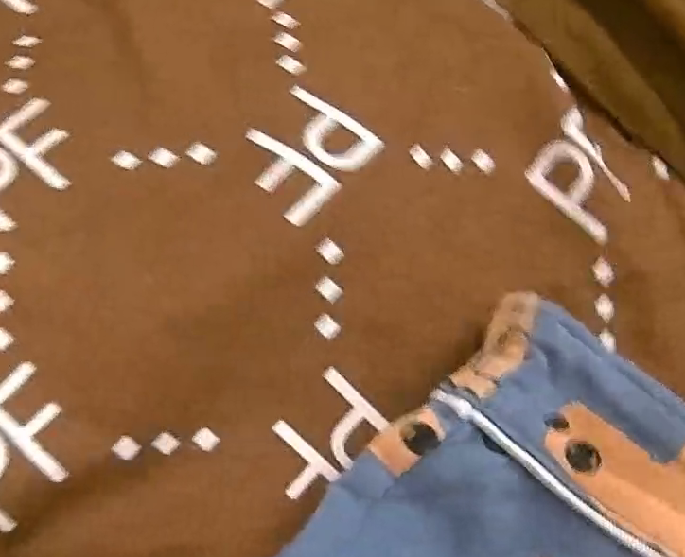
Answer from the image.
Which one's further back, pixel (x=588, y=122) or pixel (x=605, y=461)?
Answer: pixel (x=588, y=122)
How far away from the viewer does pixel (x=363, y=209) sit? Answer in cm. Digits only.
Answer: 17.3
Is pixel (x=497, y=225) nearer the camera than pixel (x=429, y=433), or is it the reverse?
Answer: pixel (x=429, y=433)
Is the camera more than 30 cm away from pixel (x=130, y=456)?
Answer: no
how far is pixel (x=588, y=122) from the brown PF-print blanket at pixel (x=20, y=182) in real life
Answer in cm. Digits only.
Answer: 15.3
